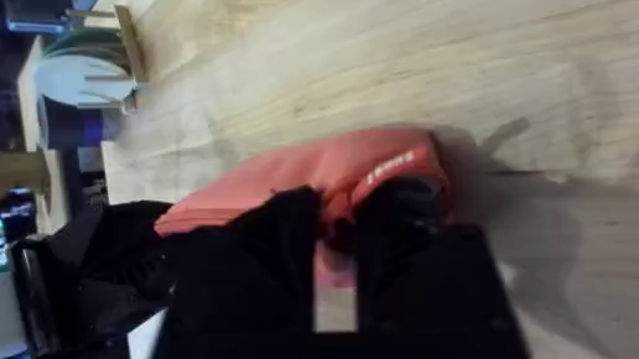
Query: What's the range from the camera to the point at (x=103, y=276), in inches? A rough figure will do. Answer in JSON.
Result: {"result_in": 13}
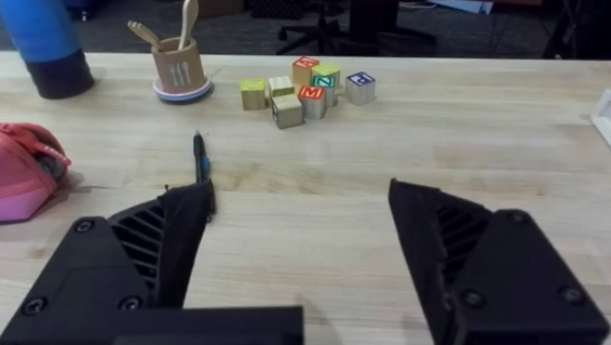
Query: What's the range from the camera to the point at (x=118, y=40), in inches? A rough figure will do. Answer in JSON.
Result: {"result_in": 111}
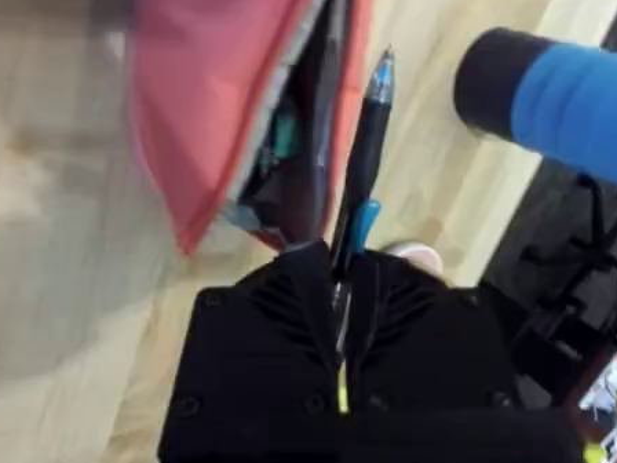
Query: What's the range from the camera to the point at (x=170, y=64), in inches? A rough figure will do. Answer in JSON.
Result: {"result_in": 8}
